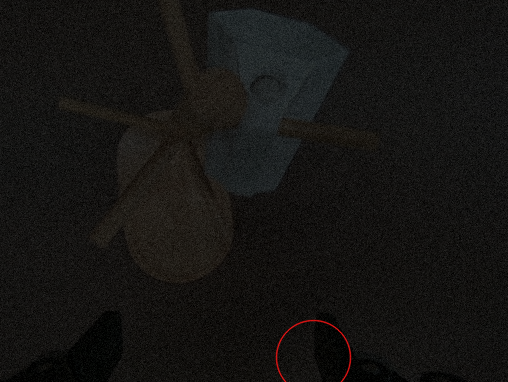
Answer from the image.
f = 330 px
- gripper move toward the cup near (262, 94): Right 2 cm / up 12 cm / forward 0 cm
